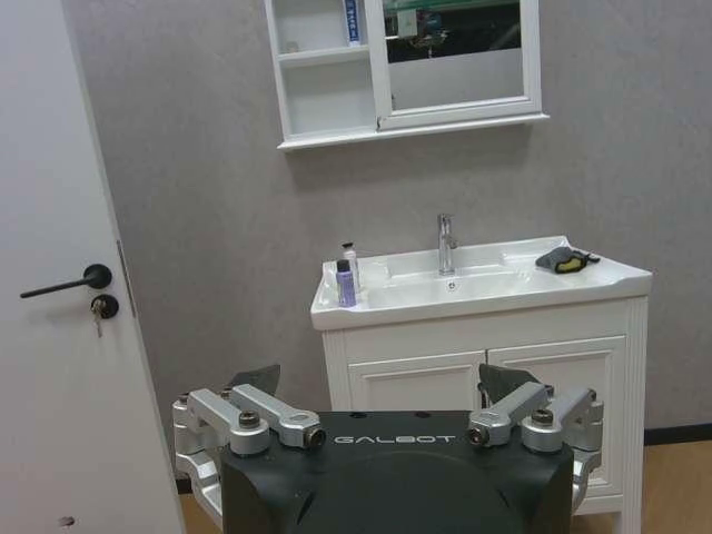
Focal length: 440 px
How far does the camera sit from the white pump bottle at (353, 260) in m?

1.25 meters

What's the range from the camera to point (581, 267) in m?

1.22 meters

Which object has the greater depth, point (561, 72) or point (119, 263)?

point (561, 72)

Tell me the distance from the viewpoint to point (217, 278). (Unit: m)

1.45 meters

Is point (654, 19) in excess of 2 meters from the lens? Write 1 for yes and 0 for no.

0

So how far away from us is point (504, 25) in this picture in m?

1.22 meters

